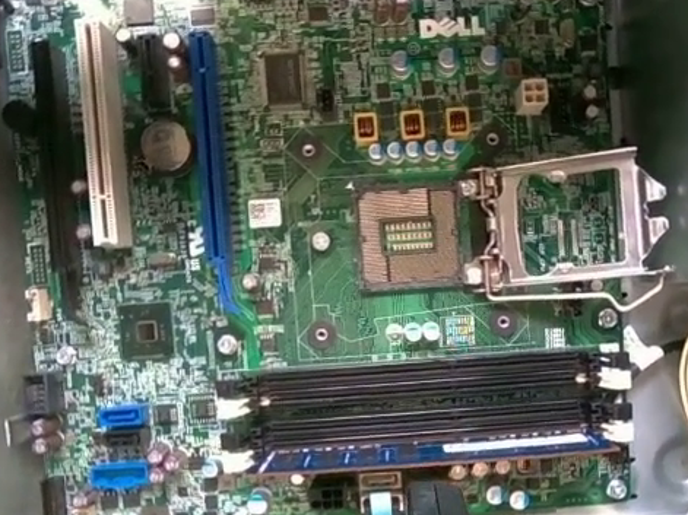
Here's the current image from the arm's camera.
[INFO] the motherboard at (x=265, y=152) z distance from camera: 234mm
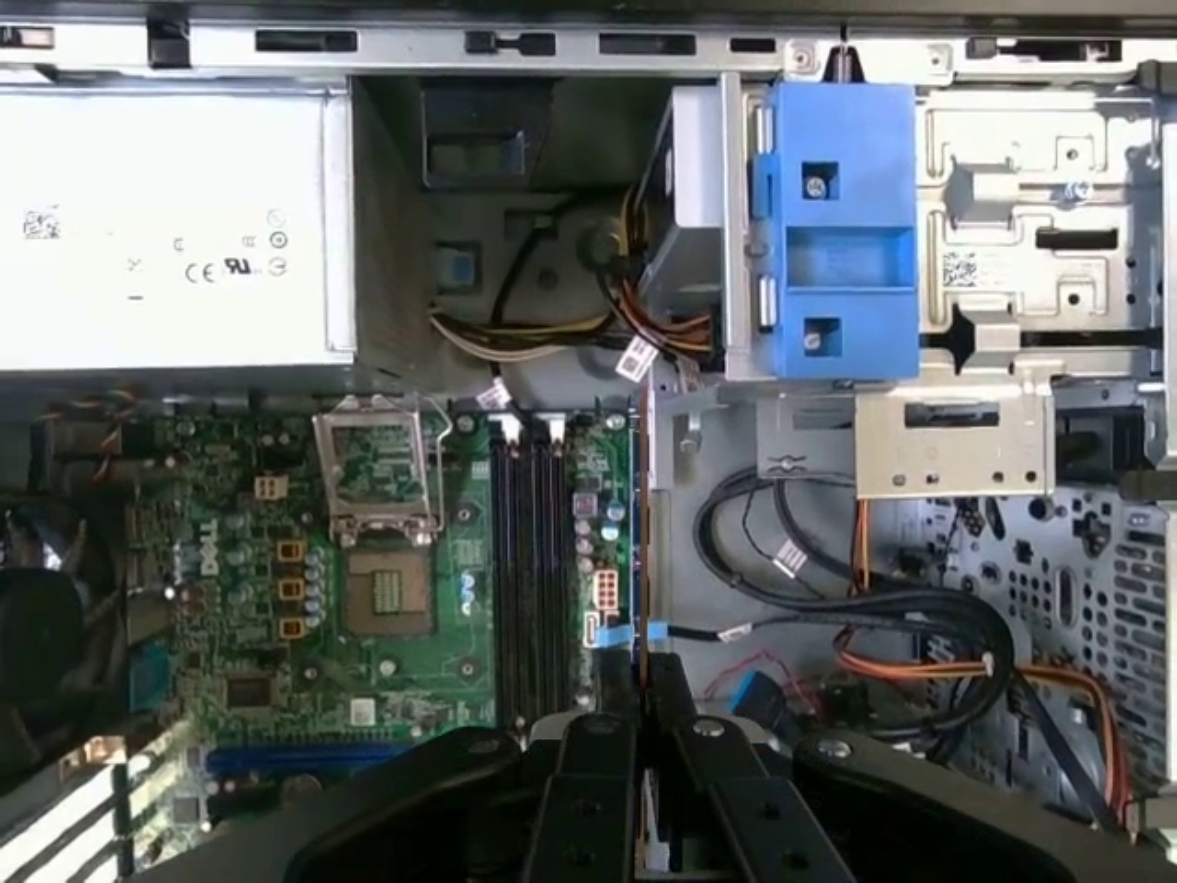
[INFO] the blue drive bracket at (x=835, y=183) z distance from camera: 201mm
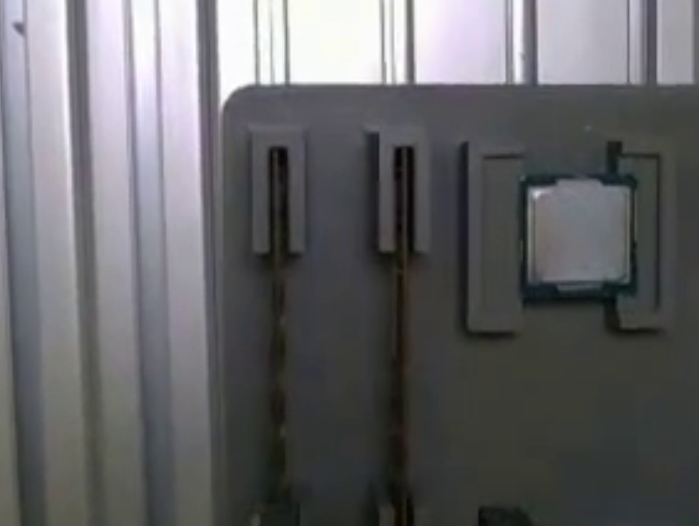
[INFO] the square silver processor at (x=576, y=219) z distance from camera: 292mm
